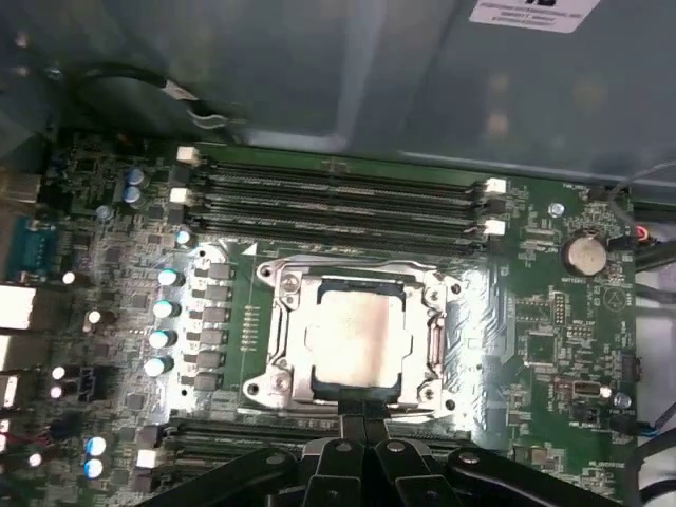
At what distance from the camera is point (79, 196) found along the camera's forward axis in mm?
208

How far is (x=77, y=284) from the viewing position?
0.639 feet

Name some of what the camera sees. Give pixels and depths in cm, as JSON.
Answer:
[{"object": "seated cpu", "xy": [354, 336], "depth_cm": 19.8}]

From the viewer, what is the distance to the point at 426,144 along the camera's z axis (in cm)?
20.2

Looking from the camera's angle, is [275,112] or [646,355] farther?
[646,355]

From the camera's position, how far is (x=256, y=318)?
0.20 metres

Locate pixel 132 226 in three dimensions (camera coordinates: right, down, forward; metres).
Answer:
(-0.103, -0.016, 0.208)

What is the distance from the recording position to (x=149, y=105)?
184 mm

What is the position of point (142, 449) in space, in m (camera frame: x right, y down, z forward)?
(-0.084, 0.082, 0.178)

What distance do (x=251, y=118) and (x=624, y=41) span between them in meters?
0.14

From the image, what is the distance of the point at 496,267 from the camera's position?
0.22 meters

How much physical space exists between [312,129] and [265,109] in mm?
24

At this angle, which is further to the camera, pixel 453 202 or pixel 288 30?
pixel 453 202

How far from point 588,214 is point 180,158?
213mm

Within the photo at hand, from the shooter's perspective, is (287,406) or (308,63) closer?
(308,63)

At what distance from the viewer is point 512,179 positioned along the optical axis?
223 mm

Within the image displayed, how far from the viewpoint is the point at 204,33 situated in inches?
5.44

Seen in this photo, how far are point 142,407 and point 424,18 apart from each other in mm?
198
